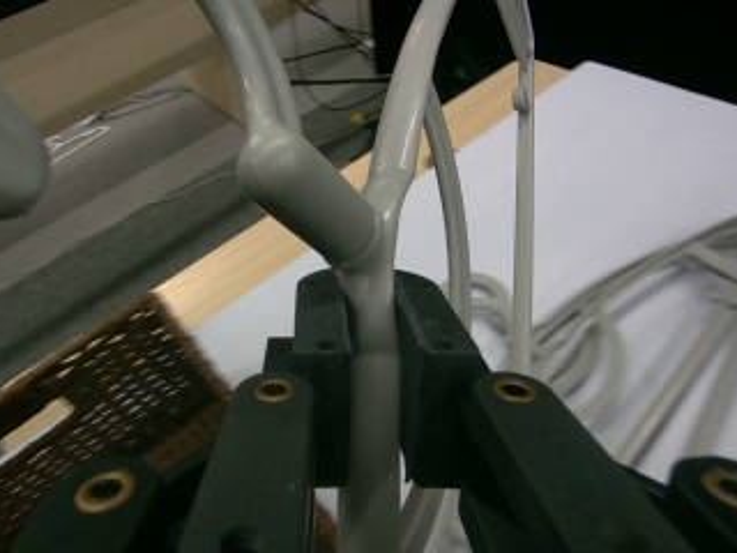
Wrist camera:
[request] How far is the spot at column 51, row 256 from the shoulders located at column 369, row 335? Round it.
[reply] The segment joining the spot at column 51, row 256 and the shoulders located at column 369, row 335 has a length of 180 cm.
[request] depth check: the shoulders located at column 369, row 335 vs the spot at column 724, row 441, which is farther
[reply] Comparing how far the shoulders located at column 369, row 335 and the spot at column 724, row 441 are from the camera, the farther is the spot at column 724, row 441.
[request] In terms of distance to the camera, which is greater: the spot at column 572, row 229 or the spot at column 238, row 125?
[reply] Between the spot at column 572, row 229 and the spot at column 238, row 125, the greater distance from the camera belongs to the spot at column 238, row 125.
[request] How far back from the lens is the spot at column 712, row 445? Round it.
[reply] The range from the camera to the spot at column 712, row 445 is 35 cm.
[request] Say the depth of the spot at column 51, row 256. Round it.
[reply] The distance from the camera to the spot at column 51, row 256 is 155 cm.
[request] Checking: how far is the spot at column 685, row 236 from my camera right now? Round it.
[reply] In this image, the depth of the spot at column 685, row 236 is roughly 47 cm.
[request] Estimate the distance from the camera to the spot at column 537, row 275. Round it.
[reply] Seen from the camera, the spot at column 537, row 275 lies at a depth of 46 cm.
